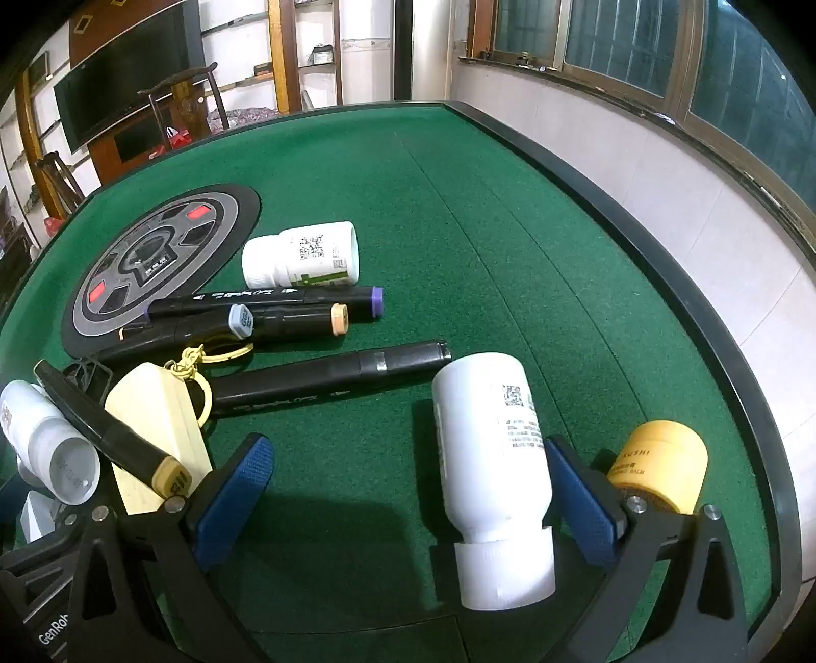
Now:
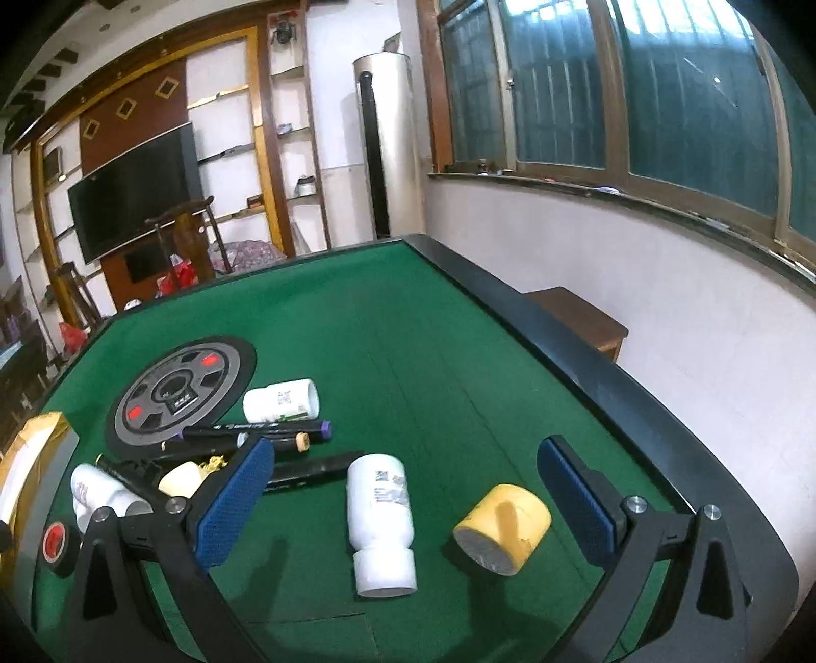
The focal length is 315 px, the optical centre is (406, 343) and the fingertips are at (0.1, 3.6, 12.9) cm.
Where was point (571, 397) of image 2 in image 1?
[671, 314]
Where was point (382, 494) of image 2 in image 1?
[520, 432]
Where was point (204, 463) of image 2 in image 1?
[172, 361]
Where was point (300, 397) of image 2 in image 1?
[338, 246]
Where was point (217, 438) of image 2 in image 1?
[196, 315]
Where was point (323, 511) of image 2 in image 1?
[377, 442]
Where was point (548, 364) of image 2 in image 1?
[644, 268]
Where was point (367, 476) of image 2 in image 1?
[483, 394]
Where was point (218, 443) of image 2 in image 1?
[196, 323]
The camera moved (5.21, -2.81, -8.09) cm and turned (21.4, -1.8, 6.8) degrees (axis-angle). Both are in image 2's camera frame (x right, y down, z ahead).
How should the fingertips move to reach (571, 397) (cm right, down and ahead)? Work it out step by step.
Same point in image 1: (671, 314)
Lens distortion: too large to triangulate
Depth ≈ 23.6 cm
Right of the camera ≈ 13.9 cm
Down from the camera ≈ 4.5 cm
From the fingertips = (right, down, depth) - fingertips = (13.9, 4.5, 23.6) - (0.1, 3.6, 12.9) = (13.8, 0.9, 10.7) cm
Would the fingertips close on that exact spot? no
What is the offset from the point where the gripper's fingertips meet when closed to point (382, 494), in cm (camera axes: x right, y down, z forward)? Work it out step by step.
Same point in image 1: (520, 432)
Lens distortion: small
Corrected for the turn = (520, 432) rotated by (-21.4, 1.8, -6.8) degrees = (575, 564)
Disparity in x = 575 - 382 = 193 px
Pixels from centre = 575 - 406 = 169 px
Depth = (focal length · move right - pixels from centre · move ahead) / disparity = (315 · 5.21 - 169 · (-8.09)) / 193 = (1641.15 - (-1367.21)) / 193 = 3008.36 / 193 = 15.6 cm
Right of the camera ≈ -1.3 cm
Down from the camera ≈ 8.1 cm
From the fingertips = (right, down, depth) - fingertips = (-1.3, 8.1, 15.6) - (0.1, 3.6, 12.9) = (-1.4, 4.5, 2.7) cm
Would the fingertips close on that exact spot? no
